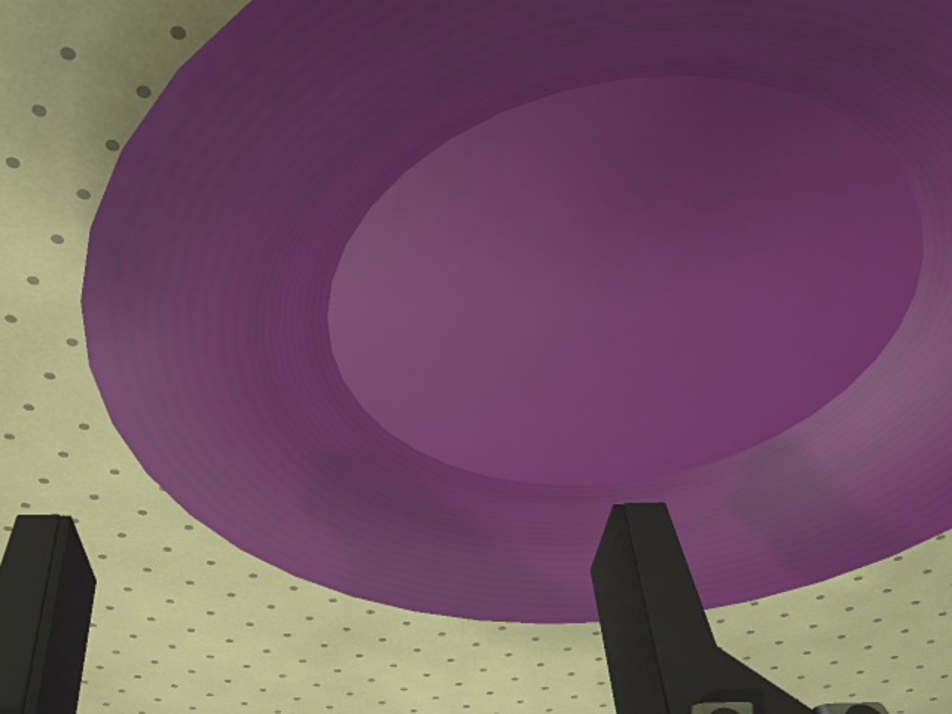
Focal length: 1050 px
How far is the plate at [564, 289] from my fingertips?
5.3 cm
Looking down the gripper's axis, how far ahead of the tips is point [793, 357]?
3.8 cm
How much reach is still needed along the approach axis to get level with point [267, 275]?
3.6 cm
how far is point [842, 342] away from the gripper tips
9.0 cm
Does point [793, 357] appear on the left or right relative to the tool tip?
right
